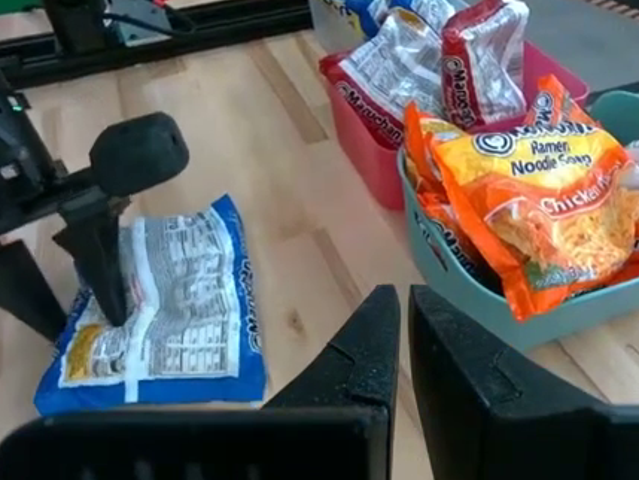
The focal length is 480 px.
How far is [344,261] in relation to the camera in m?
0.349

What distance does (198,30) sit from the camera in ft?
1.788

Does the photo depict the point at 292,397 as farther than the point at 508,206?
No

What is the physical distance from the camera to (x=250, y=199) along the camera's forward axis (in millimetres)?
396

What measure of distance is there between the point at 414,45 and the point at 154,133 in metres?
0.230

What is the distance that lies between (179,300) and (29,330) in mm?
98

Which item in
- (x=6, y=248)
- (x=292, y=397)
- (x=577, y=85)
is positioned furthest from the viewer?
(x=577, y=85)

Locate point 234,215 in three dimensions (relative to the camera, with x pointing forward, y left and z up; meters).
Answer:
(0.368, 0.061, 0.018)

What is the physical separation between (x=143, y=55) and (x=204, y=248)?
297mm

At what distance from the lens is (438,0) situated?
0.422 metres

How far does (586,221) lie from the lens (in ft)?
0.833

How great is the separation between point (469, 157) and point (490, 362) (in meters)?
0.211

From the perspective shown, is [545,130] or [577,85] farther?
[577,85]

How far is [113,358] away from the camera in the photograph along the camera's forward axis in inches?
11.59

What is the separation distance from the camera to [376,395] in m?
0.062

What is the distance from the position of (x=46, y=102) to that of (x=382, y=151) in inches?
14.15

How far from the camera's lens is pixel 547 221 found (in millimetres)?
244

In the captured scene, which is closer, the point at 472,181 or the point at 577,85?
the point at 472,181

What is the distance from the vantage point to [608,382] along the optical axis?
27.8 cm

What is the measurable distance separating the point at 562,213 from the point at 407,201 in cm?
9.2

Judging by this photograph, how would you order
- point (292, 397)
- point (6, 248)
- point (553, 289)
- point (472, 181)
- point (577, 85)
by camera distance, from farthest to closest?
point (577, 85) → point (6, 248) → point (472, 181) → point (553, 289) → point (292, 397)

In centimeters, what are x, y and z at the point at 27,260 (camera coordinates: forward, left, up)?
(31.5, 17.7, -1.2)

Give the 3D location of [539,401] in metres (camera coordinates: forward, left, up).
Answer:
(0.058, -0.027, -0.020)
